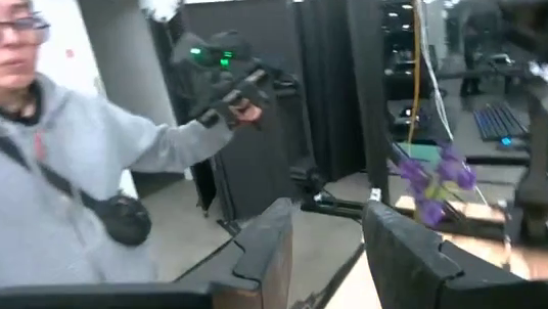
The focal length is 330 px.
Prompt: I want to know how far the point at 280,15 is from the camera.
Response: 2.59 m.

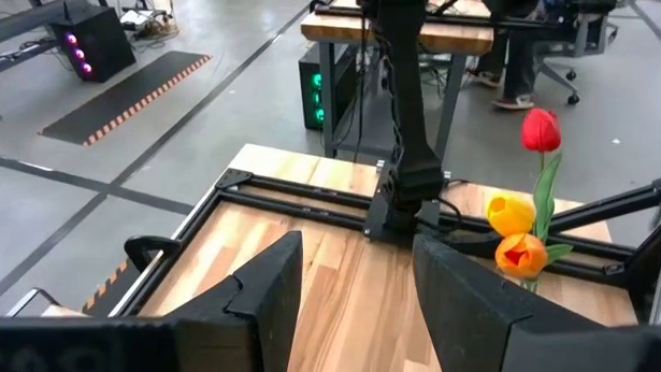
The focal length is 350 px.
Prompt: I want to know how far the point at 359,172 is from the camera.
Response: 0.76 m.

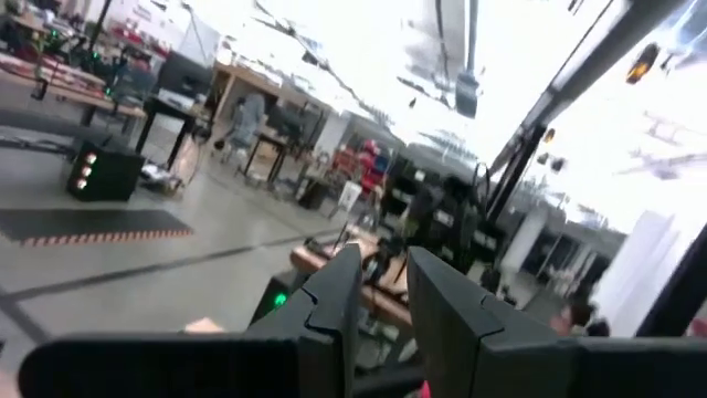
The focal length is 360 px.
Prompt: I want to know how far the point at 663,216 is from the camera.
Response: 4.31 m.

